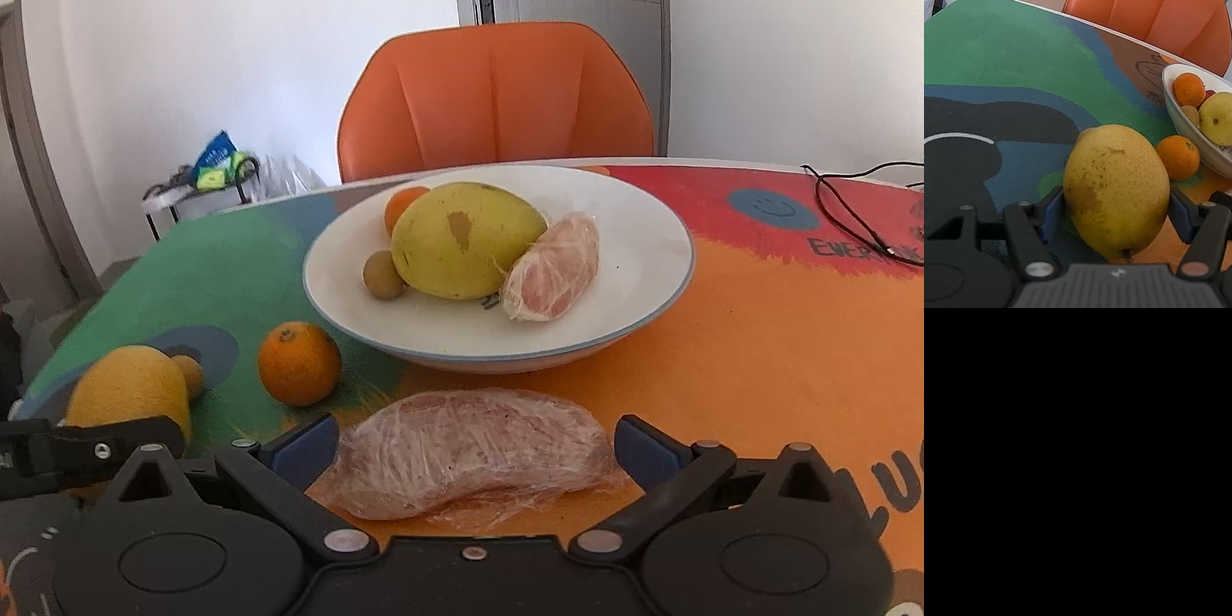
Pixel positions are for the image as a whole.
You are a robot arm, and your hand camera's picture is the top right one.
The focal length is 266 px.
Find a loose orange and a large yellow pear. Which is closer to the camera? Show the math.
Loose orange: pixel (1177, 157), depth ≈ 20.8 cm
Large yellow pear: pixel (1115, 186), depth ≈ 11.7 cm
Compare the depths: 11.7 < 20.8
Answer: large yellow pear
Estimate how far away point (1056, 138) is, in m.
0.204
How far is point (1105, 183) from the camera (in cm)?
11.8
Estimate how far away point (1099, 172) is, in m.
0.121
